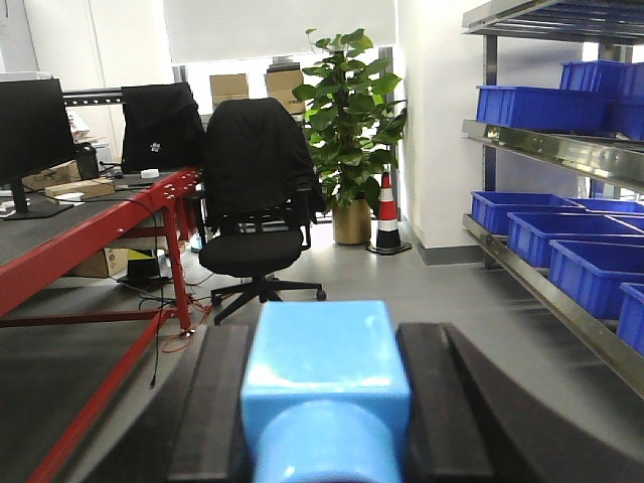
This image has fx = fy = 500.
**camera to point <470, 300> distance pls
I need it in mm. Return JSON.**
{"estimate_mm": 2496}

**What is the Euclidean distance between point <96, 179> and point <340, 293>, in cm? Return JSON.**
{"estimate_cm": 132.0}

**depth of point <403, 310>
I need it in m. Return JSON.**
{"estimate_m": 2.445}

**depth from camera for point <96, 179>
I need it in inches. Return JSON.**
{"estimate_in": 83.0}

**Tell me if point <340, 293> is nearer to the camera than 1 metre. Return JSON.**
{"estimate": false}

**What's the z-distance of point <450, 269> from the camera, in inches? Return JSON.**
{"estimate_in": 113.2}

